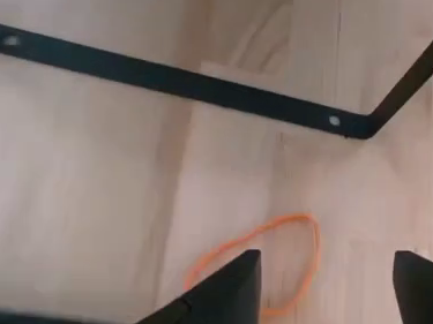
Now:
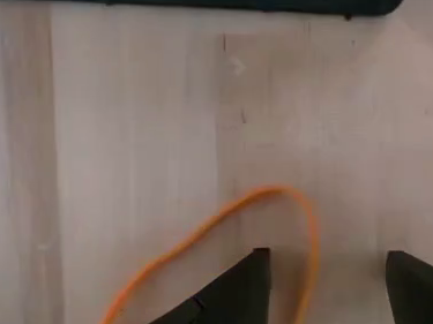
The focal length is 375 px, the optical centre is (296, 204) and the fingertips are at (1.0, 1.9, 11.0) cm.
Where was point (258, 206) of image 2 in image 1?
[287, 225]
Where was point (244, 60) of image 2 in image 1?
[290, 147]
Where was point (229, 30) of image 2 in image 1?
[284, 131]
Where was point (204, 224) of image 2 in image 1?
[256, 229]
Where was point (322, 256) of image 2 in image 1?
[321, 254]
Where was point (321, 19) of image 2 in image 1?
[332, 135]
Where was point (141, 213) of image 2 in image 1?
[220, 219]
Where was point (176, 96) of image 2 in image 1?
[251, 162]
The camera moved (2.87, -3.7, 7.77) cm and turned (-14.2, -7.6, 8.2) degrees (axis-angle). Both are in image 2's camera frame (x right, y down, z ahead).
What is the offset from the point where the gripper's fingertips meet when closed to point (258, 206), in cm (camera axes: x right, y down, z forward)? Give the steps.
Match in image 1: (287, 225)
Lens distortion: small
With the camera's turn undone = (287, 225) rotated by (14.2, 7.6, -8.2) degrees = (334, 129)
Disparity in y = 129 − 206 = -77 px
Pixels from centre = 129 − 204 = -75 px
Depth = (focal length × move down − pixels from centre × move ahead) / disparity = (375 × (-3.7) − (-75) × 7.77) / (-77) = (-1387.5 − (-582.75)) / (-77) = -804.75 / (-77) = 10.5 cm
Right of the camera = (x − centre x) × depth / focal length = (258 − 296) × 10.5 / 375 = -1.1 cm
Down from the camera = (y − centre y) × depth / focal length = (206 − 204) × 10.5 / 375 = 0.1 cm
Offset = (right, down, depth) − fingertips = (-1.1, 0.1, 10.5) − (1.0, 1.9, 11.0) = (-2.1, -1.8, -0.5) cm
Between the fingers? no
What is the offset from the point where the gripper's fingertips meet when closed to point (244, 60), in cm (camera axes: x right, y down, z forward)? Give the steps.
Match in image 1: (290, 147)
Lens distortion: small
With the camera's turn undone = (290, 147) rotated by (14.2, 7.6, -8.2) degrees = (326, 44)
Disparity in x = 326 − 244 = 82 px
Pixels from centre = 326 − 296 = 30 px
Depth = (focal length × move right − pixels from centre × move ahead) / disparity = (375 × 2.87 − 30 × 7.77) / 82 = (1076.25 − 233.1) / 82 = 843.15 / 82 = 10.3 cm
Right of the camera = (x − centre x) × depth / focal length = (244 − 296) × 10.3 / 375 = -1.4 cm
Down from the camera = (y − centre y) × depth / focal length = (60 − 204) × 10.3 / 375 = -4.0 cm
Offset = (right, down, depth) − fingertips = (-1.4, -4.0, 10.3) − (1.0, 1.9, 11.0) = (-2.4, -5.9, -0.7) cm
Between the fingers? no
